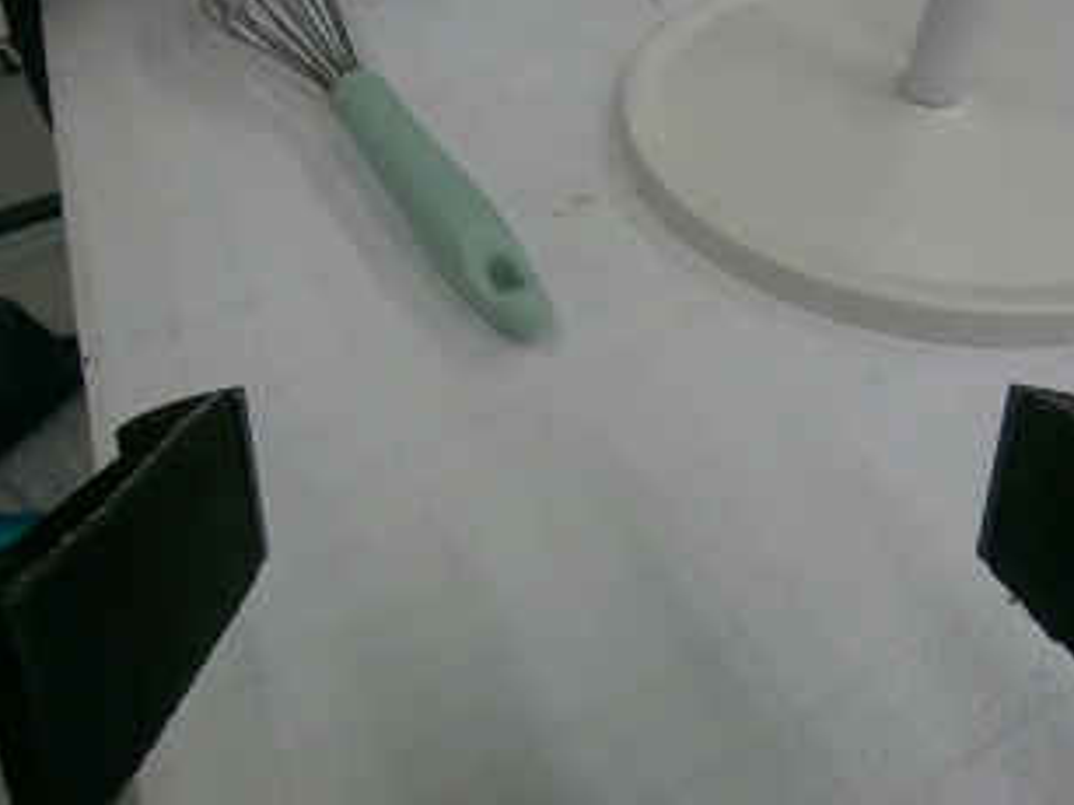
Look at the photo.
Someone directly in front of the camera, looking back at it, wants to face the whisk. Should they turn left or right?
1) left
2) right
2
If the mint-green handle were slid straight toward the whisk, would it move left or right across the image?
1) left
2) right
1
